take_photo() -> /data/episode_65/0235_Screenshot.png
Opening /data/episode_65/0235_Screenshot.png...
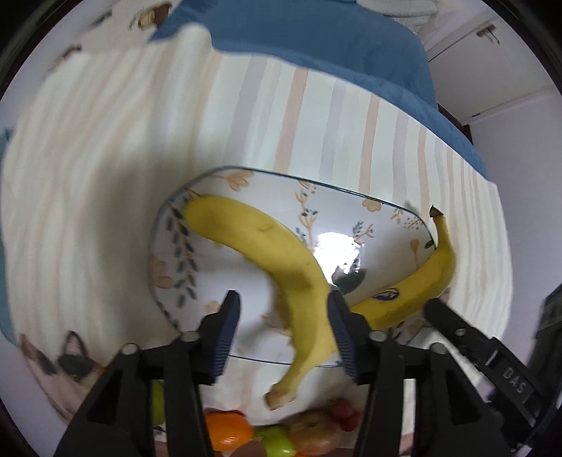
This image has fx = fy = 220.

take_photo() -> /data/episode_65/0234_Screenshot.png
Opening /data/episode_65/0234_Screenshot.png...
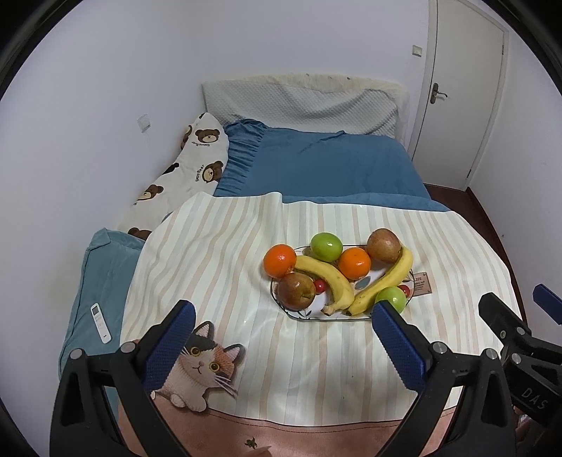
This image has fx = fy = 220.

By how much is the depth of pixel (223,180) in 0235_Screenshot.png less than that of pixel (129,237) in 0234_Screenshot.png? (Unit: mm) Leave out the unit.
552
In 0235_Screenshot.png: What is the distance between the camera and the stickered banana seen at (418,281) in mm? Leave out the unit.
163
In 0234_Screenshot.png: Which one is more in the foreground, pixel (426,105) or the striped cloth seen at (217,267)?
striped cloth seen at (217,267)
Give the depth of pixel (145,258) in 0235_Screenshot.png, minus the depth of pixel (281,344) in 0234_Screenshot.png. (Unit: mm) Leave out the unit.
-167
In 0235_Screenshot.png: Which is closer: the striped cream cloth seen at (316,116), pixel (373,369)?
pixel (373,369)
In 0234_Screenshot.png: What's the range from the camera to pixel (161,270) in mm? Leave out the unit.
402
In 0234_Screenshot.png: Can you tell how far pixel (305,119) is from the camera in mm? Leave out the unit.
1391
